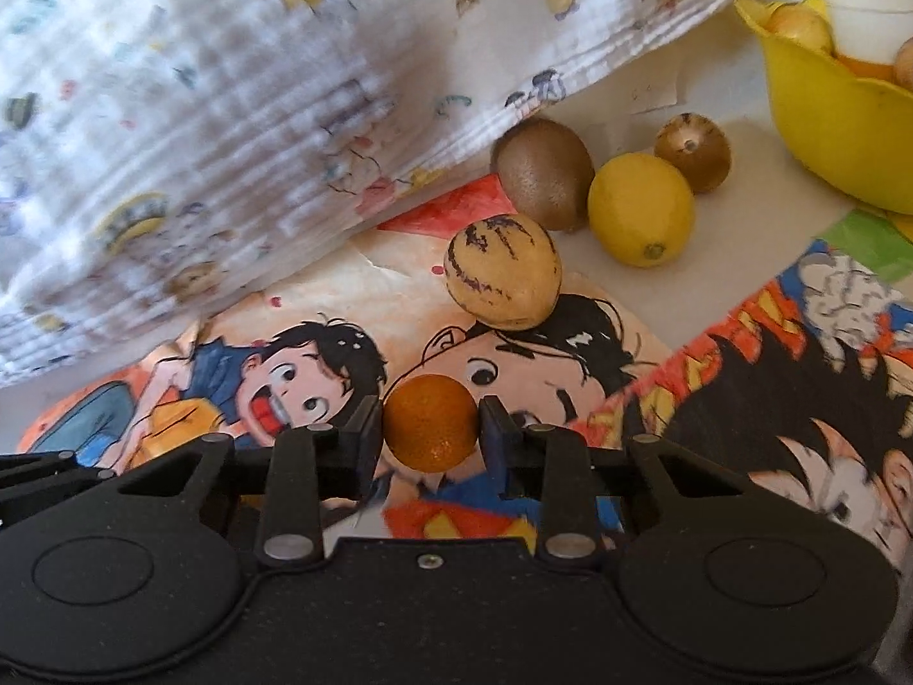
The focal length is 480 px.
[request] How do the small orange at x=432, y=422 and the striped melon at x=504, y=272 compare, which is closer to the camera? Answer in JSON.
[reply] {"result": "small orange"}
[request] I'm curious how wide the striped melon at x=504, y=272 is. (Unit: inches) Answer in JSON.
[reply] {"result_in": 2.0}
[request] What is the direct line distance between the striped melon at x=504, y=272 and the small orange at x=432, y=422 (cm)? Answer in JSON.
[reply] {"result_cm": 8.6}
